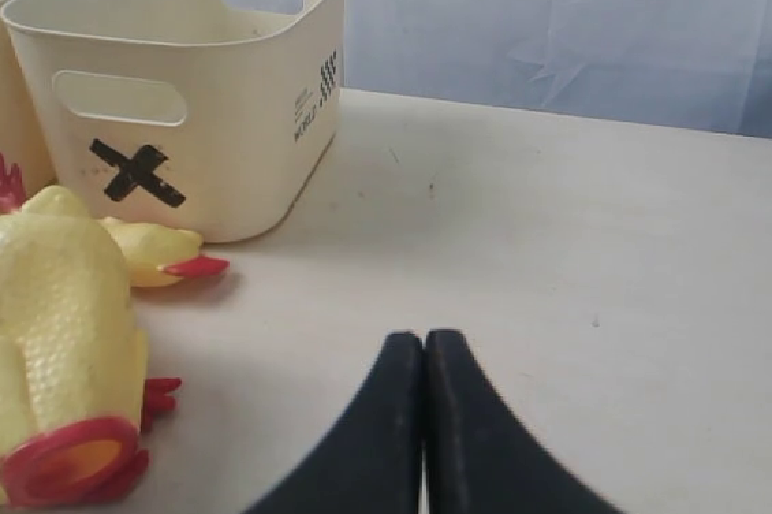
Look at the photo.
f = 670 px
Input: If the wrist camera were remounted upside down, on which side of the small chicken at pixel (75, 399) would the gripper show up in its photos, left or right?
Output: Left
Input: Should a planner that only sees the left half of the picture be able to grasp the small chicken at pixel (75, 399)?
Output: Yes
